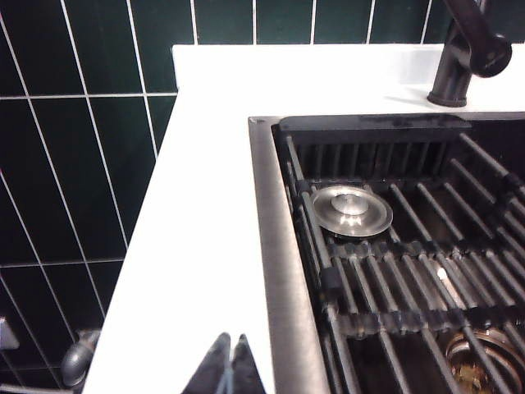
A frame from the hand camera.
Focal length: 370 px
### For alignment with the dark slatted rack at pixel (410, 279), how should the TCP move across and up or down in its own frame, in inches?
right 5.1 in, down 5.6 in

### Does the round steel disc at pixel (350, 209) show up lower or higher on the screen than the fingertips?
higher

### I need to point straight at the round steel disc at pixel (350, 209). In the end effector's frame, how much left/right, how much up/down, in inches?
right 3.4 in, down 4.3 in

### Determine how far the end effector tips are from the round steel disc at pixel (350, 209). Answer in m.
0.288 m

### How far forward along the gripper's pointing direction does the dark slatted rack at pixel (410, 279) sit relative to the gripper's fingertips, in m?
0.188 m

